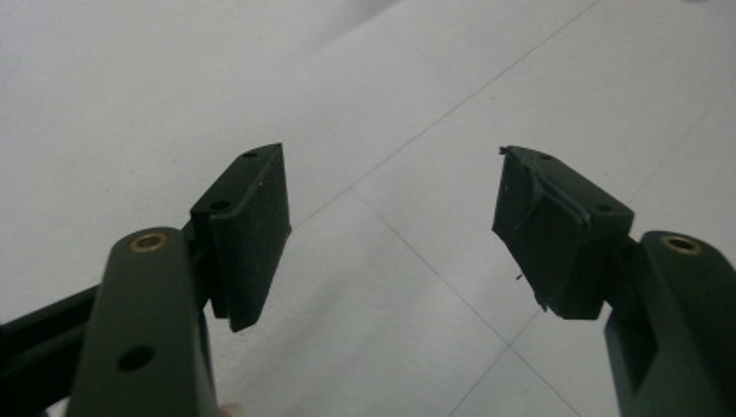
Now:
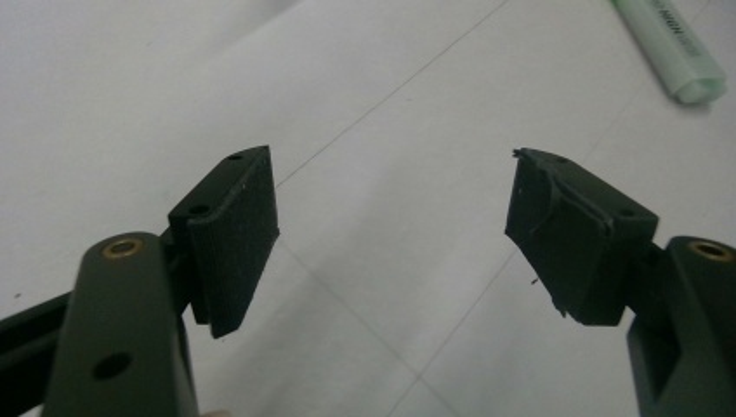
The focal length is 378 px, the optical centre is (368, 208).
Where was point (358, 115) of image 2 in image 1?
[446, 109]
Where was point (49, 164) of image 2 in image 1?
[177, 136]
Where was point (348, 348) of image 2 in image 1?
[442, 315]
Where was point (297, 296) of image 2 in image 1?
[395, 265]
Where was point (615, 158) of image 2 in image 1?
[695, 162]
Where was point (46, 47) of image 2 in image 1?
[173, 39]
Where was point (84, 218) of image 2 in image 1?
[207, 183]
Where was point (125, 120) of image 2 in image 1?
[240, 103]
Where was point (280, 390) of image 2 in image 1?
[381, 346]
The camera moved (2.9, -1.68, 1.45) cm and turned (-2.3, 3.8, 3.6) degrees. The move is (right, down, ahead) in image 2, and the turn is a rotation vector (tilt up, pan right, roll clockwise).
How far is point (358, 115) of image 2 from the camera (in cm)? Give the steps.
Match in image 1: (446, 109)
Lens distortion: small
Without the rotation = (446, 109) rotated by (2.3, -3.8, -3.6) degrees = (414, 90)
Parallax in x = 414 − 358 = 56 px
Pixels from centre = 414 − 368 = 46 px
Depth = (focal length × move right − pixels from centre × move ahead) / parallax = (378 × 2.9 − 46 × 1.45) / 56 = (1096.2 − 66.7) / 56 = 1029.5 / 56 = 18.4 cm
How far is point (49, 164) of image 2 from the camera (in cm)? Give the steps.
Match in image 1: (177, 136)
Lens distortion: small
Without the rotation = (177, 136) rotated by (2.3, -3.8, -3.6) degrees = (138, 131)
Parallax in x = 138 − 49 = 89 px
Pixels from centre = 138 − 368 = -230 px
Depth = (focal length × move right − pixels from centre × move ahead) / parallax = (378 × 2.9 − (-230) × 1.45) / 89 = (1096.2 − (-333.5)) / 89 = 1429.7 / 89 = 16.1 cm
